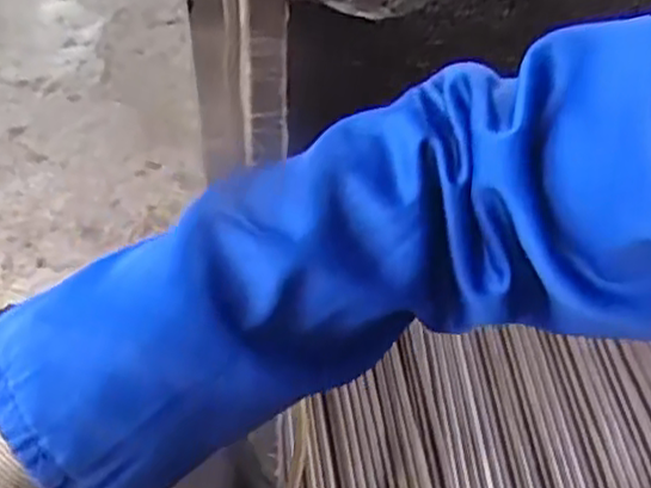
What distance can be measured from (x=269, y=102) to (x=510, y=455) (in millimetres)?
612

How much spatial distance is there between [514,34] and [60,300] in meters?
0.445

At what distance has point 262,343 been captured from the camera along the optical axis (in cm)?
31.4

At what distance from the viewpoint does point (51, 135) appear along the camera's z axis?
692 mm

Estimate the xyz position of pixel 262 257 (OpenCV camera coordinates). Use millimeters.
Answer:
(-26, 6, 316)

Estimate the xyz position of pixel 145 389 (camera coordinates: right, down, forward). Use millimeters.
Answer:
(-70, 56, 293)

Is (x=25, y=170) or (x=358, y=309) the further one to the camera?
(x=25, y=170)

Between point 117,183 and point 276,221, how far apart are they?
14.72 inches

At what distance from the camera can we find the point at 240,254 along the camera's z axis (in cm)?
31.6

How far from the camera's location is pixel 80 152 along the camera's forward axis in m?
0.681

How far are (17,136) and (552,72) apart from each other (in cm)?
51.3

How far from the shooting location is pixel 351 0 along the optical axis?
22.17 inches

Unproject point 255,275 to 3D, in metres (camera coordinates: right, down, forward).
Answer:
(-0.029, 0.013, 0.314)

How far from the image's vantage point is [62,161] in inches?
26.30

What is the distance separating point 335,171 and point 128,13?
2.024 ft

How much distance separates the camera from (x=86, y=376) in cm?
28.4

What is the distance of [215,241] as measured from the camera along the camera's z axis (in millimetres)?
316

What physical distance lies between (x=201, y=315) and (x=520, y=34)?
1.364 ft

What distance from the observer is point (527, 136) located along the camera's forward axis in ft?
1.069
